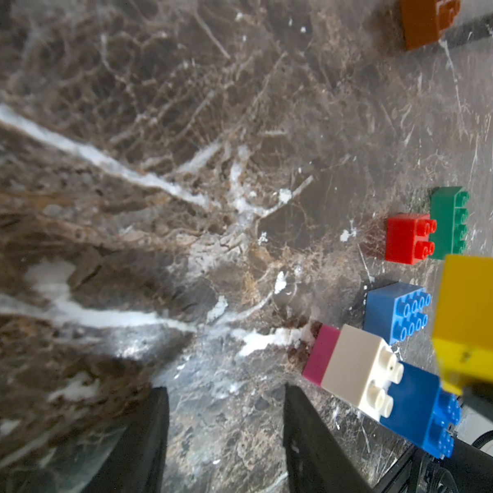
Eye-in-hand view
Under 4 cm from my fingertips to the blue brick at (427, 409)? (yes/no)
No
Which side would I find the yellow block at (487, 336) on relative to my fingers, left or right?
Relative to my fingers, the yellow block at (487, 336) is on my right.
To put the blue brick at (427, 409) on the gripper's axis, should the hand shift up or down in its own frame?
In gripper coordinates, pointing straight at the blue brick at (427, 409) requires the gripper to move down.
